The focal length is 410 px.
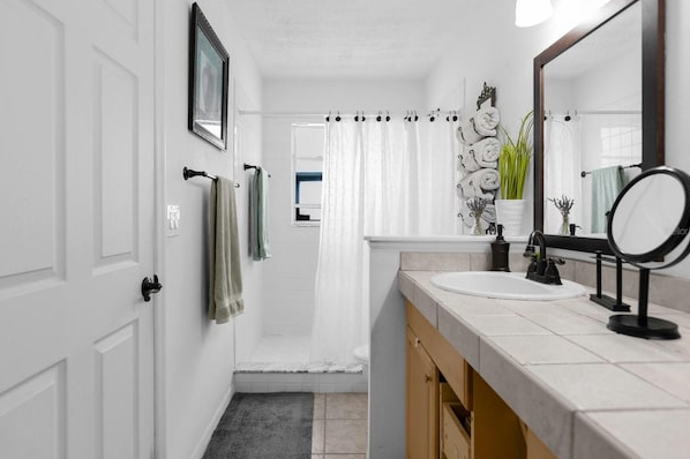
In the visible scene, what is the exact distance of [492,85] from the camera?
2.39 m

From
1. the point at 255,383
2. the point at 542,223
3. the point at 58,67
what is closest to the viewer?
the point at 58,67

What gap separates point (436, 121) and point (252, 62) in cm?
156

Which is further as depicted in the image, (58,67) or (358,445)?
(358,445)

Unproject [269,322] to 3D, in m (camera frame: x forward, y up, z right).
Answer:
(3.83, -0.86, -0.70)

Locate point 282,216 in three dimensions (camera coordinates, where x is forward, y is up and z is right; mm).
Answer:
(3852, 124, -587)

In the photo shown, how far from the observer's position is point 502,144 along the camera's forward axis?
7.36 ft

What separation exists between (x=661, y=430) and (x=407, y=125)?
102 inches

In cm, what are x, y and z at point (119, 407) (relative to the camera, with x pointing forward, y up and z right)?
(120, -52, -66)

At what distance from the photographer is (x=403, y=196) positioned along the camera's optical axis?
9.37 feet

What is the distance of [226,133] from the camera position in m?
2.43

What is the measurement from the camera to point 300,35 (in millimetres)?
2903

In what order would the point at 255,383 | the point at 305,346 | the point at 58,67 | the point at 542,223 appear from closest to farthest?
the point at 58,67 → the point at 542,223 → the point at 255,383 → the point at 305,346

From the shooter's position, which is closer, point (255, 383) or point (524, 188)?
point (524, 188)

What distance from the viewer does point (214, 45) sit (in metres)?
2.11

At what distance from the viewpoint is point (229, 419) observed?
2.40 metres

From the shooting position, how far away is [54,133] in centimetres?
91

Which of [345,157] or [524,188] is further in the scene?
[345,157]

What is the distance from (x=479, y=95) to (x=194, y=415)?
7.82 ft

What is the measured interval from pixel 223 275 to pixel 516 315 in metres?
1.46

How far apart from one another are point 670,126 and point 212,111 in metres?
1.90

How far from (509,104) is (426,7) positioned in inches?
34.1

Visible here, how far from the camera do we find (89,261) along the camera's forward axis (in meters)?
1.03
